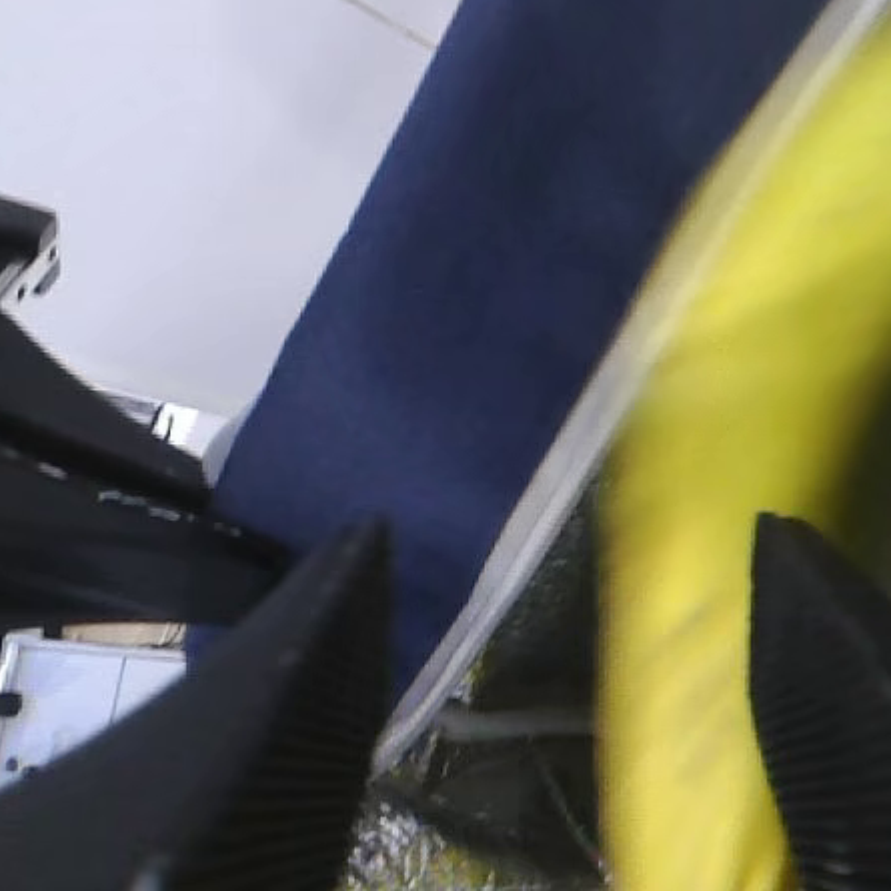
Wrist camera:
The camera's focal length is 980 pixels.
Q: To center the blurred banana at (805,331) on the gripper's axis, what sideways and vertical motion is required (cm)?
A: right by 3.3; up by 2.4
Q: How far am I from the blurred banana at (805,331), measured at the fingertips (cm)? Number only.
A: 4.6
